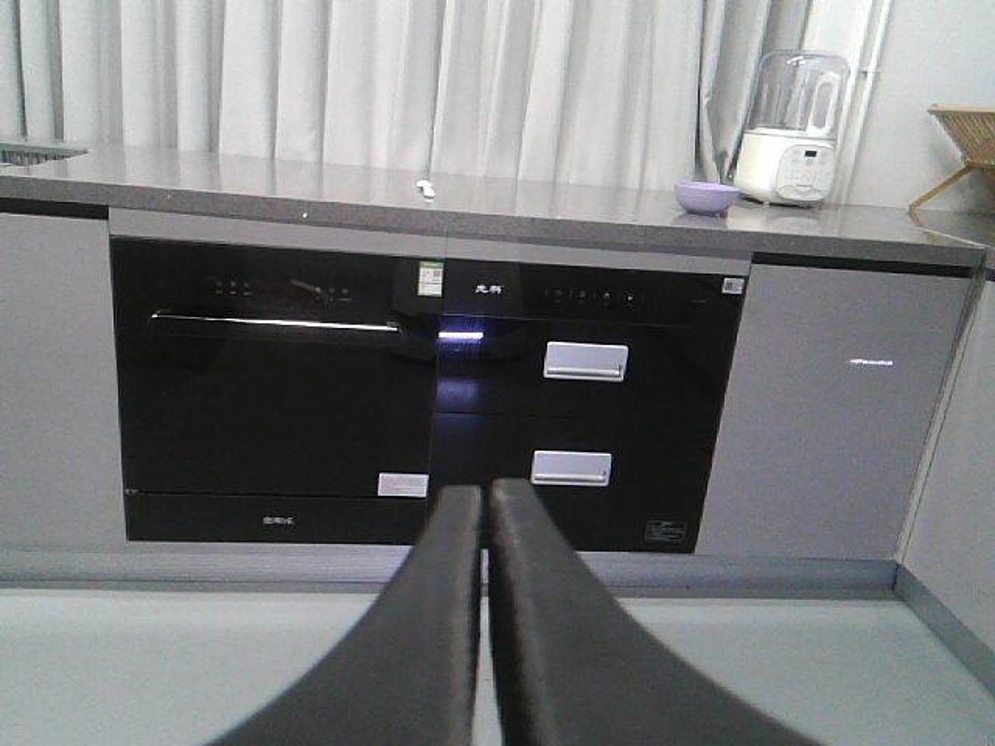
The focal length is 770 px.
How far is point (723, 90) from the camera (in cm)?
199.8
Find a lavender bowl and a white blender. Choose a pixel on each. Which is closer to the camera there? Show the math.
Lavender bowl: at (706, 195), depth ≈ 155.9 cm
White blender: at (790, 125), depth ≈ 190.2 cm
Comparison: 155.9 < 190.2
Answer: lavender bowl
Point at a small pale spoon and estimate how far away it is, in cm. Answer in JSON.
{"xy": [423, 188], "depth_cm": 157.2}
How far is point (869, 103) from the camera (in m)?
2.011
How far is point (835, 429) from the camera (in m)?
1.605
